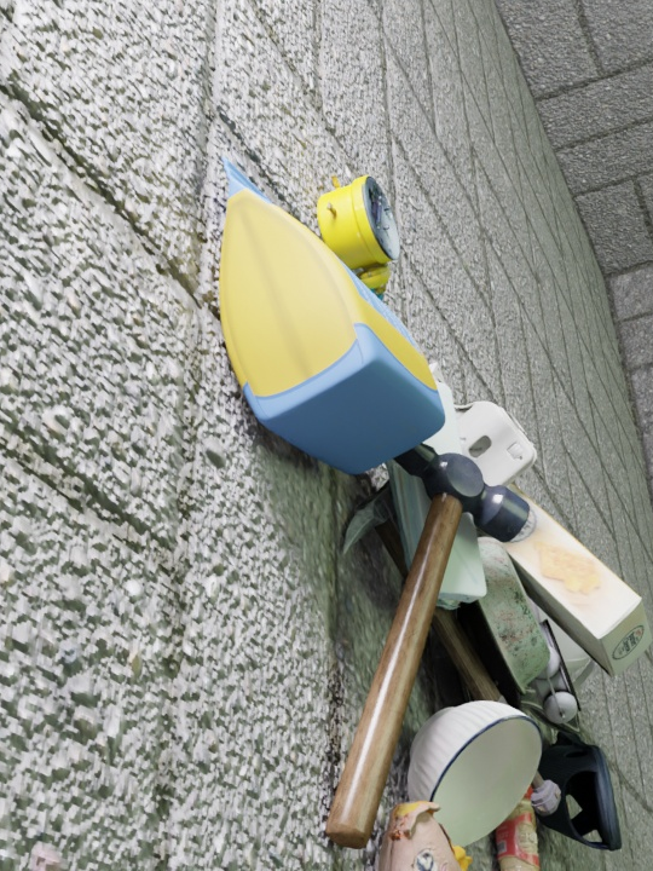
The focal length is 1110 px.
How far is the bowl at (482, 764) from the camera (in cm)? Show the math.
Edges: (471, 701), (470, 844)
Real span across the view ~ 11.3 cm
Span in pixels = sqrt((471 - 470)**2 + (844 - 701)**2) = 143 px
Distance = focal length * real span / span in pixels = 1110 * 11.3 / 143 = 87.7 cm
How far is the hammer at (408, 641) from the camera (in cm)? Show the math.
Edges: (462, 455), (357, 846)
Real span across the view ~ 34.1 cm
Span in pixels = sqrt((462 - 357)**2 + (846 - 455)**2) = 405 px
Distance = focal length * real span / span in pixels = 1110 * 34.1 / 405 = 93.5 cm
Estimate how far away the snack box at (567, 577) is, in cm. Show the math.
Edges: (525, 536), (642, 654)
Real span across the view ~ 16.1 cm
Span in pixels = sqrt((642 - 525)**2 + (654 - 536)**2) = 166 px
Distance = focal length * real span / span in pixels = 1110 * 16.1 / 166 = 107.7 cm
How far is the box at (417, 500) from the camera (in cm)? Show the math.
Edges: (439, 387), (479, 599)
Real span across the view ~ 18.0 cm
Span in pixels = sqrt((479 - 439)**2 + (599 - 387)**2) = 216 px
Distance = focal length * real span / span in pixels = 1110 * 18.0 / 216 = 92.5 cm
